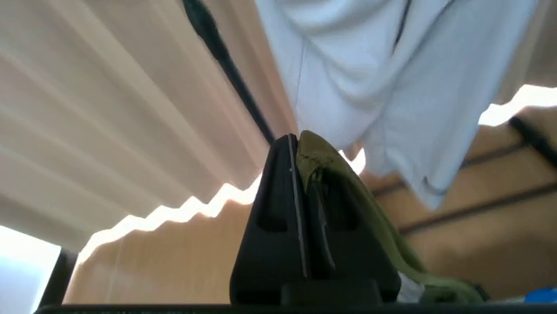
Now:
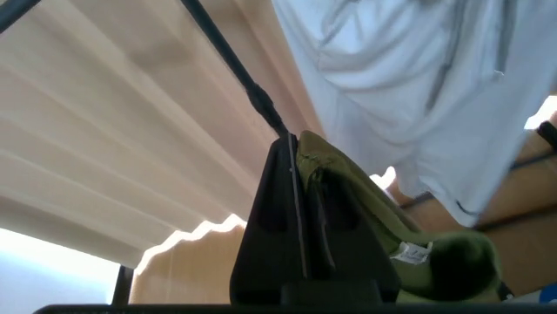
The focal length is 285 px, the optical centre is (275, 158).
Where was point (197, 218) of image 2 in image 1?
[153, 202]
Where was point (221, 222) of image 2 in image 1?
[178, 207]
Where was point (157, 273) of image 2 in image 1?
[103, 261]
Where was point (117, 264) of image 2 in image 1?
[58, 247]
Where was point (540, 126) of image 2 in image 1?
[510, 119]
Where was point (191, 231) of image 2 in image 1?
[145, 216]
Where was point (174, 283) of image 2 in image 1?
[121, 272]
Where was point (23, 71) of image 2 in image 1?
out of view
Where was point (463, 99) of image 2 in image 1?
[431, 19]
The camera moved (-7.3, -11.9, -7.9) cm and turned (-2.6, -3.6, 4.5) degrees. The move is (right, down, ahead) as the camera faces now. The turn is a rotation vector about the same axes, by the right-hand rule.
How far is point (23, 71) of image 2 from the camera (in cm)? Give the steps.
Same point in image 1: out of view, so can't triangulate
Depth ~ 65.6 cm
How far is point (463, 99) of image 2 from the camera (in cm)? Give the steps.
Same point in image 1: (431, 19)
Lens distortion: small
With the camera's turn undone = (431, 19) rotated by (2.6, 3.6, -4.5) degrees = (447, -16)
Shift in y = -16 - 99 = -115 px
Pixels from centre = -16 - 158 = -174 px
Depth = (focal length * move down - pixels from centre * move ahead) / shift = (285 * (-11.9) - (-174) * (-7.9)) / (-115) = (-3391.5 - 1374.6) / (-115) = -4766.1 / (-115) = 41.4 cm
